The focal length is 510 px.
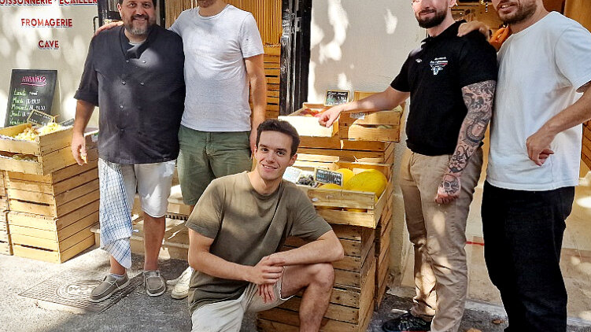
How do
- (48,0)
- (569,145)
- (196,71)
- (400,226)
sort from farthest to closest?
(48,0), (400,226), (196,71), (569,145)

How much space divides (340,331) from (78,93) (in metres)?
2.54

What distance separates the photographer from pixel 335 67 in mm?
4381

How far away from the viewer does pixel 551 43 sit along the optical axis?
257 centimetres

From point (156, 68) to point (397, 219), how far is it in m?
2.30

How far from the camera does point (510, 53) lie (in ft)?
9.04

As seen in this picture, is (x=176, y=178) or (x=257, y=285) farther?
(x=176, y=178)

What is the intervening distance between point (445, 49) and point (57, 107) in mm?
4368

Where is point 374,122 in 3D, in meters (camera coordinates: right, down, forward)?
(0.54, -0.30, 3.49)

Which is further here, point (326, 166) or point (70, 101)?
point (70, 101)

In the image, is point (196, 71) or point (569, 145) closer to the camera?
point (569, 145)

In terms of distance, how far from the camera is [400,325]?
3.52 meters

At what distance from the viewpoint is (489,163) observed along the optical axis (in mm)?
2925

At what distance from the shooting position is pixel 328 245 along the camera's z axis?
9.58 feet

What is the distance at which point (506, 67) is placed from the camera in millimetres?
2772

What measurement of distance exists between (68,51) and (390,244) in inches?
154

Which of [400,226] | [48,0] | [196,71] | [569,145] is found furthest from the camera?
[48,0]

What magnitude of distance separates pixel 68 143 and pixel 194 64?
5.53 feet

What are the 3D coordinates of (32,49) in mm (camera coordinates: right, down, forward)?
(-2908, -1284, 5529)

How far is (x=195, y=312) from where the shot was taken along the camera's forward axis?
2.91 meters

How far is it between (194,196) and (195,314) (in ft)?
3.63

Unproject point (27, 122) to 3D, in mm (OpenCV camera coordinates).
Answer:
(-2681, -437, 5022)

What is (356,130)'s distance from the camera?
355 cm
